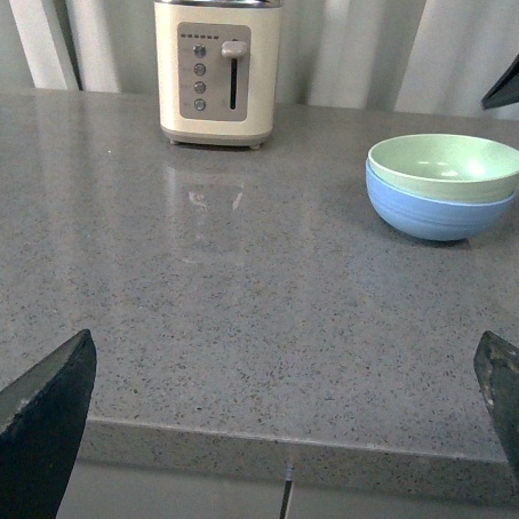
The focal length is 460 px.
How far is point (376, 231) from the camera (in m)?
0.438
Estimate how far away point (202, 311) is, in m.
0.331
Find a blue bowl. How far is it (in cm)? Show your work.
Position in the image: (420, 216)
Endpoints: (368, 194), (493, 221)
Span in pixels = sqrt((493 - 368)^2 + (221 - 194)^2) = 128 px
Actual span: about 10.9 cm
Depth = focal length * actual span / span in pixels = 460 * 10.9 / 128 = 39.2 cm
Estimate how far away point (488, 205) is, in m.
0.379
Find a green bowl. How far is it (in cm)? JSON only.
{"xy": [442, 167], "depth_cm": 46.5}
